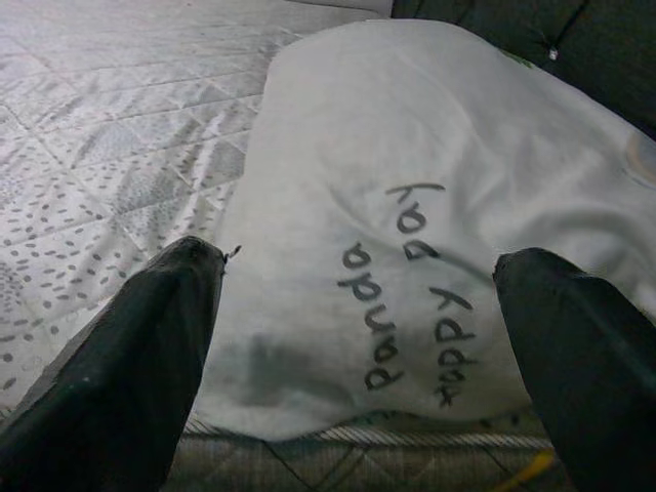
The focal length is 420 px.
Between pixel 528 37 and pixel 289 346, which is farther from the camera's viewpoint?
pixel 528 37

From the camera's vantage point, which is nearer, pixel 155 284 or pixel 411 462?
pixel 155 284

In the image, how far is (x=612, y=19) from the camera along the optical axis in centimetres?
36.7

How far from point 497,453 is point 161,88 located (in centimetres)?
66.2

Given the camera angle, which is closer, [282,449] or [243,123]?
[282,449]

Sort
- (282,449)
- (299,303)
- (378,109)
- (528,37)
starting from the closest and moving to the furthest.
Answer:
(299,303) < (282,449) < (378,109) < (528,37)

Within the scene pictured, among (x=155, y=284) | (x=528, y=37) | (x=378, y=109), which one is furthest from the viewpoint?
(x=528, y=37)

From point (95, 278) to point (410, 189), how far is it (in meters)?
0.274

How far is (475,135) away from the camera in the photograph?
265mm

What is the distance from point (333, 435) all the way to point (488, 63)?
32.9 centimetres

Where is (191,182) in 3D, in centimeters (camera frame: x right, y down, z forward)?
(-15.7, -6.7, 47.5)

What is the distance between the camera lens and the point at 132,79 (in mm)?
675

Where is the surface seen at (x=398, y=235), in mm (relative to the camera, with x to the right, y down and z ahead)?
(38, -4, 231)

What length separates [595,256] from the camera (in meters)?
0.213

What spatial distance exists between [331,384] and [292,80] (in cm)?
32.4

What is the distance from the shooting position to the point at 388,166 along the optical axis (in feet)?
0.844

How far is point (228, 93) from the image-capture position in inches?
26.73

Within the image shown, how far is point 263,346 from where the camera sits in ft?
0.779

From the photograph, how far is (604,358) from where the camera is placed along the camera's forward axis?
0.065 m

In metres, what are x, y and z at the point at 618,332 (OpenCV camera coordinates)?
(0.044, 0.014, 0.064)

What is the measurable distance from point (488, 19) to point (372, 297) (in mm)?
562

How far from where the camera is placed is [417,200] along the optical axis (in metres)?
0.239

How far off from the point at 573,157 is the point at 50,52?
32.58 inches
